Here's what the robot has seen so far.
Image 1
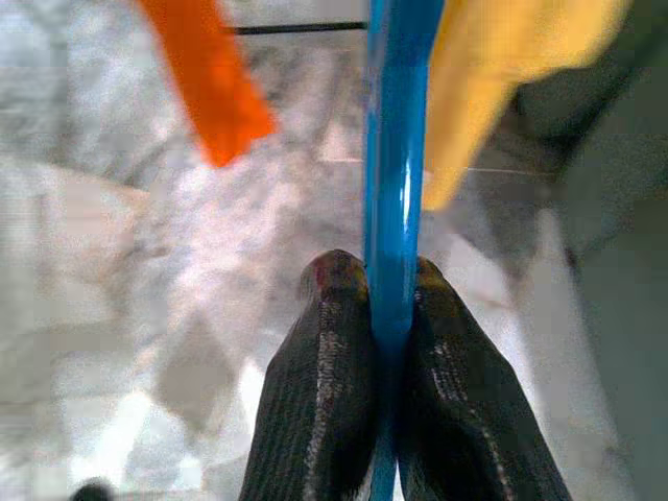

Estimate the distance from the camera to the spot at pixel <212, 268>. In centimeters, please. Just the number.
83.2
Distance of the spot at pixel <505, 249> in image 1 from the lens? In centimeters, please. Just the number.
86.6
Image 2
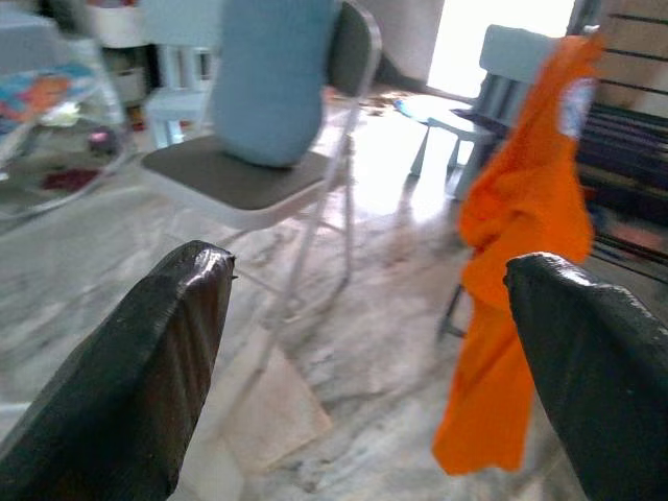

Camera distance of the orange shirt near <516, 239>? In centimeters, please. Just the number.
45.6
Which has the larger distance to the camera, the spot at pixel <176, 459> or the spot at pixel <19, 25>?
spot at pixel <19, 25>
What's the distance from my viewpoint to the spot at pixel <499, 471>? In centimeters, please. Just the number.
86.5
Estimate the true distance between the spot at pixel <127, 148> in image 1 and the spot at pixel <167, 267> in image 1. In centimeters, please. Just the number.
29.1
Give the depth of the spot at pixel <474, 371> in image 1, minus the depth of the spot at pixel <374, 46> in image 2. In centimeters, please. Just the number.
-82.0
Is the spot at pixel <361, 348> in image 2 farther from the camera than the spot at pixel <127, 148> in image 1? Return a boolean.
true
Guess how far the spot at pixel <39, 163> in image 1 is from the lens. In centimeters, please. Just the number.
89.7
